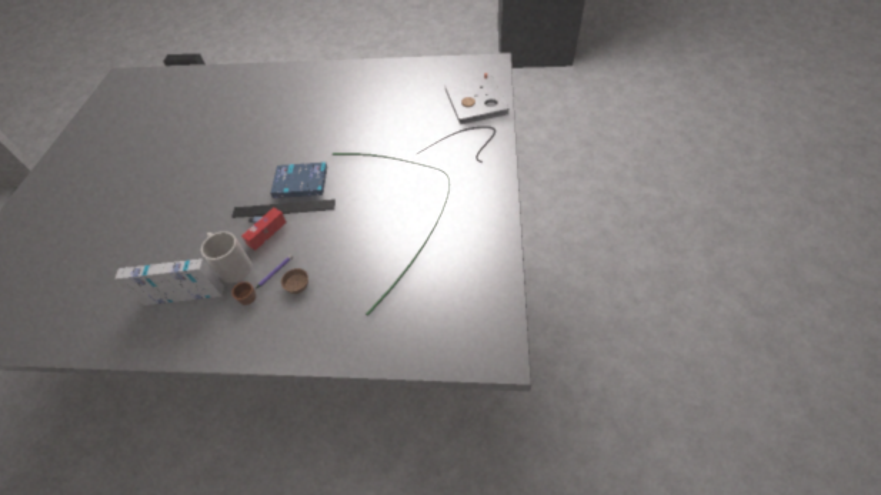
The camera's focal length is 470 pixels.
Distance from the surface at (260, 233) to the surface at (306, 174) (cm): 19.5
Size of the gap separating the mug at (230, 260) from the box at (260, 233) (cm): 2.1
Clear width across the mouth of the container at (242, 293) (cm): 3.6
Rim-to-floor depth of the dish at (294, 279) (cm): 1.3
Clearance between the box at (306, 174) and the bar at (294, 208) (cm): 1.9
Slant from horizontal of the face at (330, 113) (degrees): 0
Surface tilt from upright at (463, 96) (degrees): 84
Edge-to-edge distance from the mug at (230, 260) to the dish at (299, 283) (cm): 8.4
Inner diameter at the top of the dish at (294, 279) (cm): 5.2
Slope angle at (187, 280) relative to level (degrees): 90
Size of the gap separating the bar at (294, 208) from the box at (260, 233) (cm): 1.0
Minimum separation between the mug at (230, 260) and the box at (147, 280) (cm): 1.0
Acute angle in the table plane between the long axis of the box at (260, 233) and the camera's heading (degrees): 40
